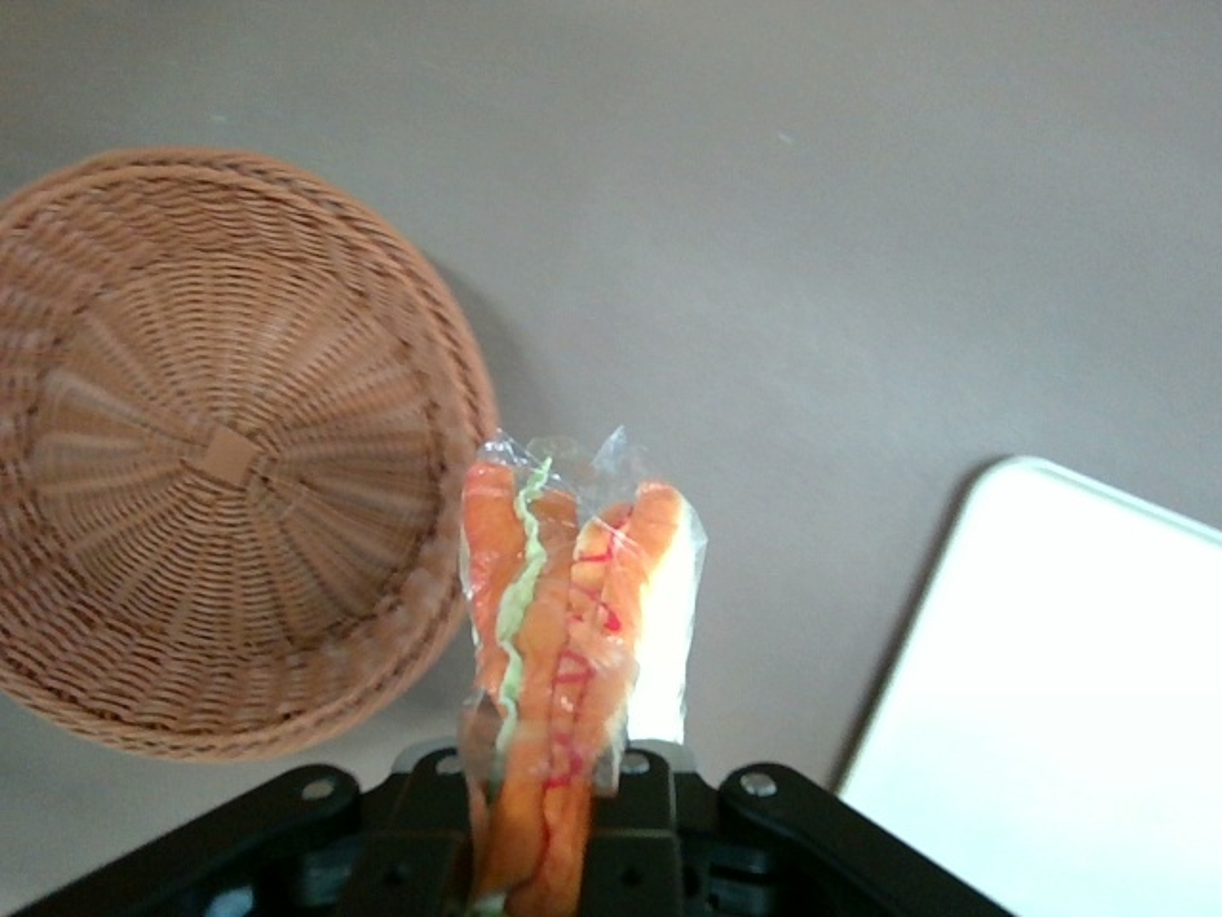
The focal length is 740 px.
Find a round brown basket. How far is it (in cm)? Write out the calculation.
Location: (249, 411)
Edge pixels: (247, 155), (247, 757)
Apparent size = 757 - 155 = 602 px
Real size ~ 28.6 cm
Distance = focal length * real size / apparent size = 740 * 28.6 / 602 = 35.2 cm
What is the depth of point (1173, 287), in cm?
40.9
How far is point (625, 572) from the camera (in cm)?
14.4
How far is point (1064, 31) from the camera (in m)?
0.395
